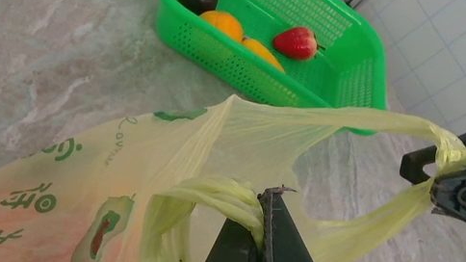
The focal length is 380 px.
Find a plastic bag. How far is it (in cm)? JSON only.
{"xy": [81, 223], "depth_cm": 28.4}
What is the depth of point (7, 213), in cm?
29.0
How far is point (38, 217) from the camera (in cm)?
28.9
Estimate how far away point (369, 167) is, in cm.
61.6
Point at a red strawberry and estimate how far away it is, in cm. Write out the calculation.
Location: (297, 42)
Opposite edges: (279, 51), (315, 38)
Span in pixels = √((315 − 279)² + (51 − 38)²) = 38 px
Real span ≈ 6.4 cm
Distance from the camera = focal length × real span ÷ span in pixels = 380 × 6.4 ÷ 38 = 64.0 cm
